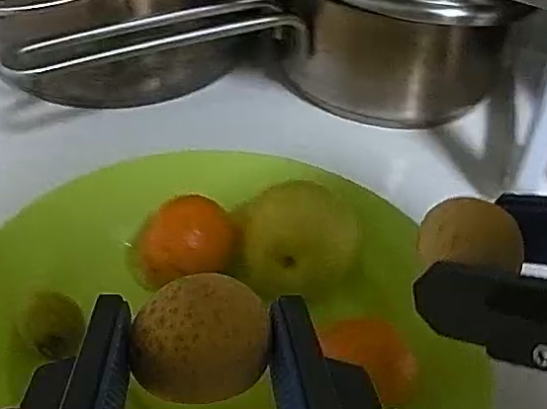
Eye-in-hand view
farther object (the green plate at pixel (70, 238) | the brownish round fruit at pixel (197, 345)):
green plate
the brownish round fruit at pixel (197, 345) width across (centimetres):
2.5
